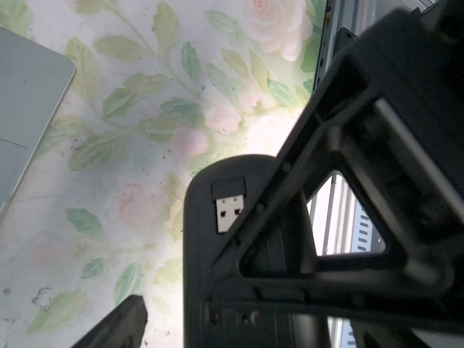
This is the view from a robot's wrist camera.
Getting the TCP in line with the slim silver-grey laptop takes 20 cm left and 7 cm up.
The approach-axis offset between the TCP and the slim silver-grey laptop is 13 cm.
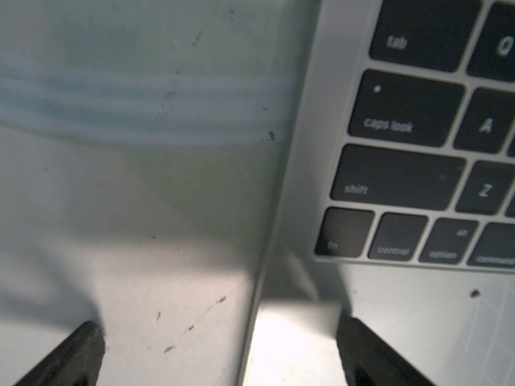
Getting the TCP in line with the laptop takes 7 cm right and 3 cm up.
